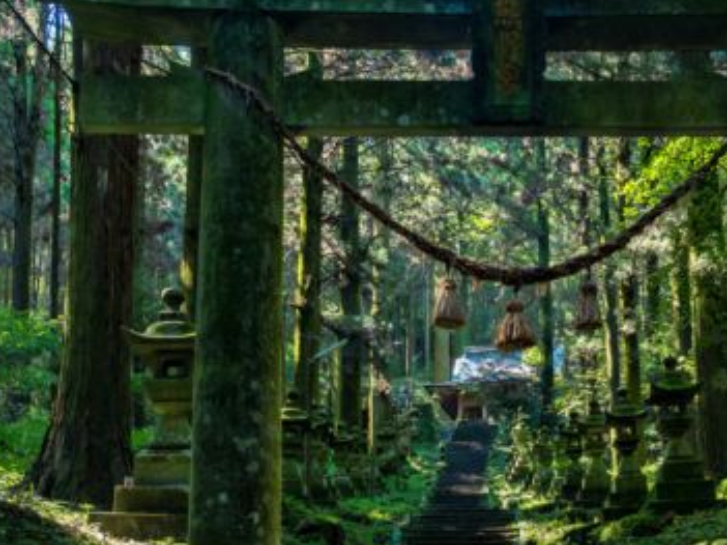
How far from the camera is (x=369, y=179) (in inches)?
1159

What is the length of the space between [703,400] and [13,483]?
9.56 m

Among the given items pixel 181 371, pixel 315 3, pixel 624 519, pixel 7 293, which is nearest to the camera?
pixel 315 3

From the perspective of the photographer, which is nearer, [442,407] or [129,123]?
[129,123]

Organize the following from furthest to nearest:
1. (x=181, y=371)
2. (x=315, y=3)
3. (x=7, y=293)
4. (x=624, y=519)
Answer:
(x=7, y=293) > (x=624, y=519) > (x=181, y=371) > (x=315, y=3)

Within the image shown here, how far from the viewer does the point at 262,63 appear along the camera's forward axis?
6.90m

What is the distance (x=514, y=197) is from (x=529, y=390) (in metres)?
13.0

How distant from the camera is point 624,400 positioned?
596 inches

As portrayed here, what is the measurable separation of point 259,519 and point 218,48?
2971mm

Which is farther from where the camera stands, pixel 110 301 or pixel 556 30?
pixel 110 301

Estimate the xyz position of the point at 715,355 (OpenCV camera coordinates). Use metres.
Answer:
(5.03, 1.18, 14.72)

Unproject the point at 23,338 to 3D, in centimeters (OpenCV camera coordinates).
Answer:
(-517, 103, 1681)

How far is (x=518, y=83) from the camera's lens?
6.80 m

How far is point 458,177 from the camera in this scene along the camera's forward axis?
2600 cm

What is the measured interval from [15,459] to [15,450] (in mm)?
978

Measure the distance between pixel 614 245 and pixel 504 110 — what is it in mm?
1159

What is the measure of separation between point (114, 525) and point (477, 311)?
5186 cm

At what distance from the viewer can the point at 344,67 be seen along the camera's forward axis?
857 inches

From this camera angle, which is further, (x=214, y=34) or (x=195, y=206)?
(x=195, y=206)

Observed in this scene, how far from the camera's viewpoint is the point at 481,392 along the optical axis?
1832 inches

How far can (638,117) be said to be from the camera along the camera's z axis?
22.4 feet

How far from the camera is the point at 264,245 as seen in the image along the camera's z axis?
6.73m

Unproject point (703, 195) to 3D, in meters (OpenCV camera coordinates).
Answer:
(4.59, -1.05, 14.03)
